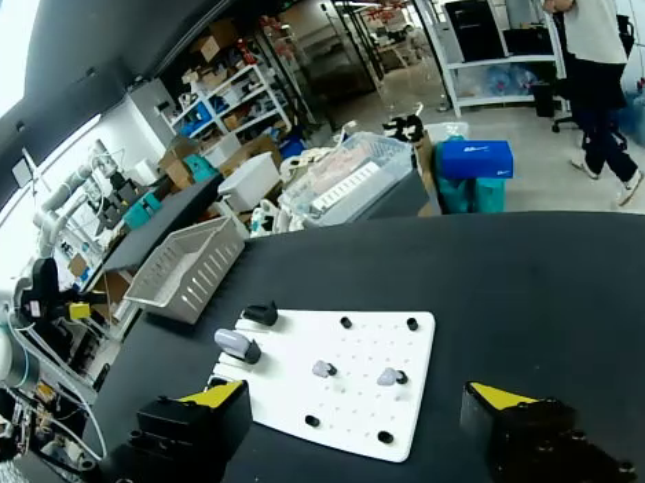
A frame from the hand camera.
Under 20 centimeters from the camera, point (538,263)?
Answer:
No.
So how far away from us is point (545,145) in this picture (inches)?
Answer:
64.7 inches or so.
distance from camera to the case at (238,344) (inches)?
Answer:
Depth: 12.7 inches.
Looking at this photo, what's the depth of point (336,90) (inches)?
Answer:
Point (336,90) sits about 201.9 inches away.
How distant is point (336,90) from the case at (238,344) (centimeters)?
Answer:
About 572.0 centimeters, straight-line.
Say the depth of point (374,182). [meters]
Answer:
0.737 meters from the camera.
